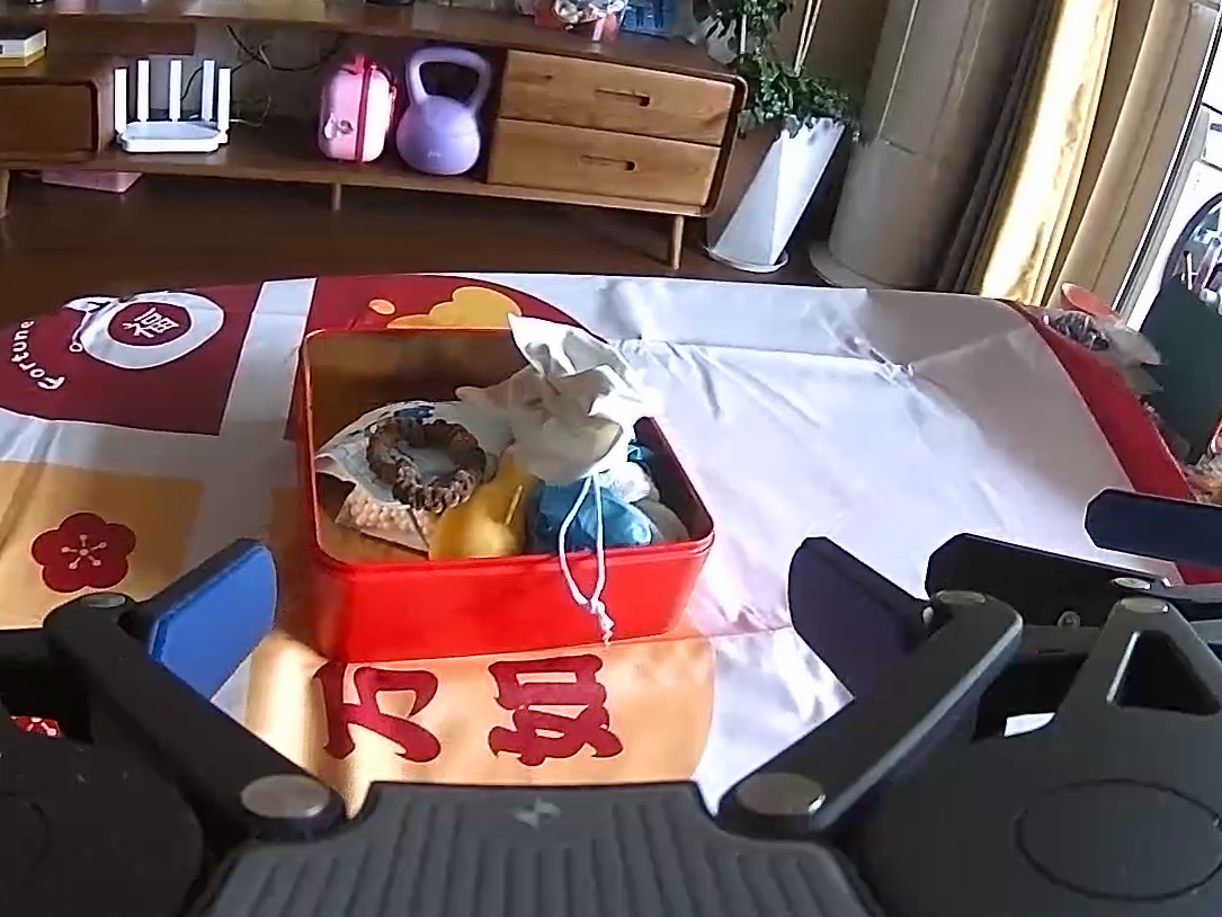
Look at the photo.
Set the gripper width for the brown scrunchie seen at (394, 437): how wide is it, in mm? 58
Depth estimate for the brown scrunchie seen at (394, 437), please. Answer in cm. 42.1
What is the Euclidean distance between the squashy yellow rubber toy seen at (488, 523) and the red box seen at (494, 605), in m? 0.043
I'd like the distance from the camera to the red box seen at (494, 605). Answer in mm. 348
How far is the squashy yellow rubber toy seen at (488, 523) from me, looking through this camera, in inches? 14.9
